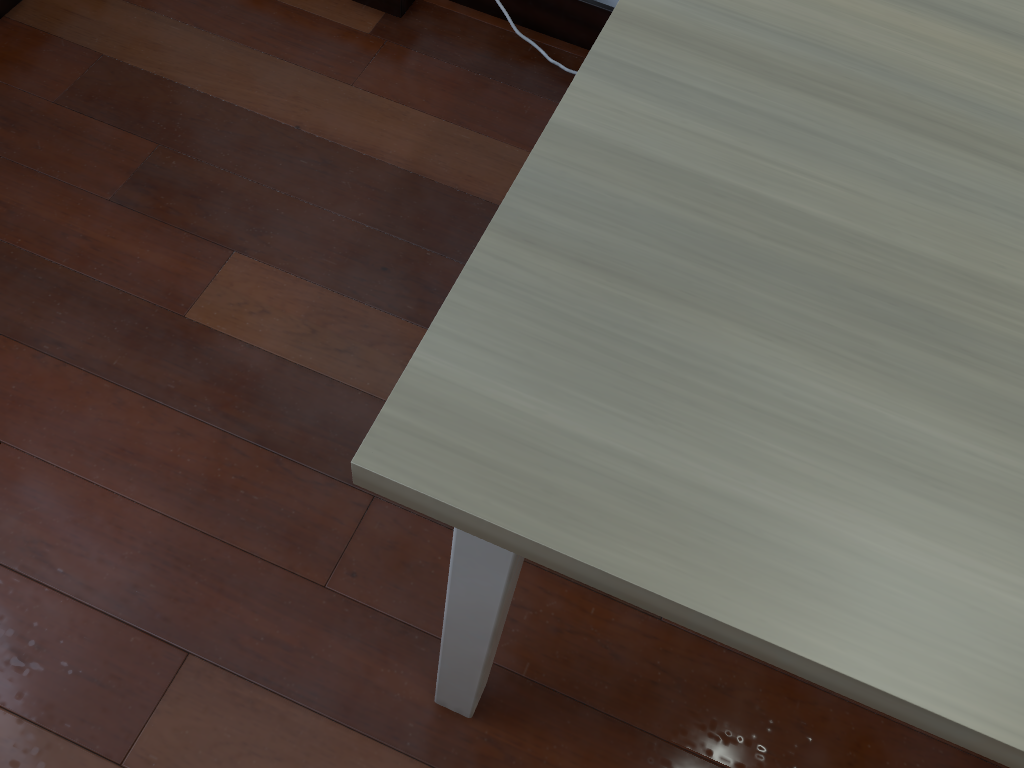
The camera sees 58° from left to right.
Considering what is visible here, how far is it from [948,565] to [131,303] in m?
1.231

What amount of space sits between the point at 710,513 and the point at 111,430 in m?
1.039

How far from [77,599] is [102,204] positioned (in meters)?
0.653

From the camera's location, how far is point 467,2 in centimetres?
180.8

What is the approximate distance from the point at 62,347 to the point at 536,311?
41.33 inches

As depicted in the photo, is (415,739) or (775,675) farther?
(775,675)

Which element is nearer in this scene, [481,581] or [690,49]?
[690,49]

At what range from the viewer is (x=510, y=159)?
1616mm

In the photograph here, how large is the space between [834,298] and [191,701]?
35.66 inches

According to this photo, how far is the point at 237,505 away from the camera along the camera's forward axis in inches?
48.68

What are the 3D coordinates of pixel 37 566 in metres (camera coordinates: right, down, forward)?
(-0.599, 0.230, 1.168)

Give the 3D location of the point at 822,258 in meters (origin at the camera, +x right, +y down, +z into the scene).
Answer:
(0.189, -0.076, 0.562)

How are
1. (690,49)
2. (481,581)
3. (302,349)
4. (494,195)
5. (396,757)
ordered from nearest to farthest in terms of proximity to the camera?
1. (690,49)
2. (481,581)
3. (396,757)
4. (302,349)
5. (494,195)

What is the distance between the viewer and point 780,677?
46.73 inches

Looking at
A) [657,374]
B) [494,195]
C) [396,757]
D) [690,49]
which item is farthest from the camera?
[494,195]

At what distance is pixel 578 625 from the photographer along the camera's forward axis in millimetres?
1197

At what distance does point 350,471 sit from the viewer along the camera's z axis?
127.8 centimetres

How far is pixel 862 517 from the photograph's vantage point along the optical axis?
47.3 cm

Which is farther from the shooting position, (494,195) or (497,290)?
(494,195)

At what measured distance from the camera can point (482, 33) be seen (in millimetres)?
1782

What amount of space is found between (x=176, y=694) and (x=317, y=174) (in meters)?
0.854

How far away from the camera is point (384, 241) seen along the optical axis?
1.494 metres

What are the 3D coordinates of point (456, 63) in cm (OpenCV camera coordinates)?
(-10.4, -59.9, 173.1)
